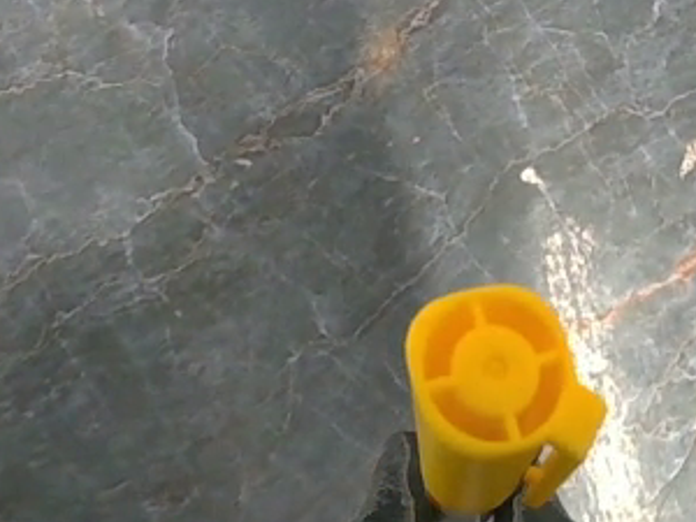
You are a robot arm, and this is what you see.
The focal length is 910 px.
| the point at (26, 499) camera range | 30.6 centimeters |
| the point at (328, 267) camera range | 28.1 centimeters |
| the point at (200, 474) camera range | 29.6 centimeters |
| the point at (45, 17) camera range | 28.4 centimeters |
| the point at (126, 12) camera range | 28.0 centimeters |
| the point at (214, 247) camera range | 28.5 centimeters |
